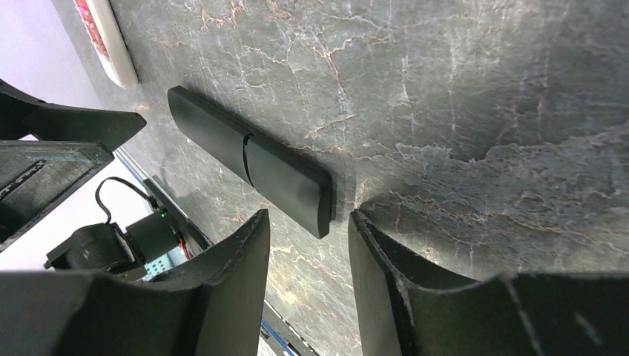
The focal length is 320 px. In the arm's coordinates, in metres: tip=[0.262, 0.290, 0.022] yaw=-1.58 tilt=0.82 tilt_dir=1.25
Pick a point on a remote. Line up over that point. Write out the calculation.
Remote: at (101, 31)
Going straight down, the gripper lands at: (316, 210)
Offset right in the picture ≈ -0.257 m
Offset up in the picture ≈ 0.038 m
Picture right, in the arm's axes = (cos(yaw), sin(yaw)) = (cos(-1.58), sin(-1.58)) = (-0.009, -1.000)
Picture up, in the arm's axes = (-sin(yaw), cos(yaw)) = (1.000, -0.009)
Move = offset right × picture right + offset up × picture up = -0.257 × (-0.009, -1.000) + 0.038 × (1.000, -0.009) = (0.040, 0.257) m
Goal = tip + move = (0.262, 0.290) + (0.040, 0.257) = (0.302, 0.547) m
Distance to move = √(0.040² + 0.257²) = 0.260 m
Lined up to begin with (within 0.02 m)? 0.260 ≥ 0.02, so no
